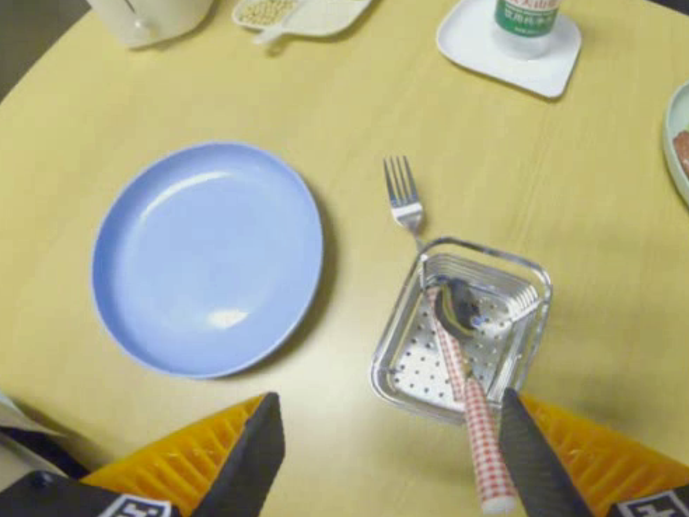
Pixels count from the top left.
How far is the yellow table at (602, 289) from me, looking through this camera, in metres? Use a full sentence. The camera sees the yellow table at (602, 289) at a depth of 0.311 meters.
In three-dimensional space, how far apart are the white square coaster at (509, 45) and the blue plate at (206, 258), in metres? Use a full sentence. The distance separating the white square coaster at (509, 45) and the blue plate at (206, 258) is roughly 0.364 meters.
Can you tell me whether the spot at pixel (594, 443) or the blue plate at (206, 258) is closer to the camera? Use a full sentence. Of the two, the spot at pixel (594, 443) and the blue plate at (206, 258), the one nearest the camera is the spot at pixel (594, 443).
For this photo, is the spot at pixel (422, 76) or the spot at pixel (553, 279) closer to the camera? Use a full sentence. Of the spot at pixel (553, 279) and the spot at pixel (422, 76), the one nearer the lens is the spot at pixel (553, 279).
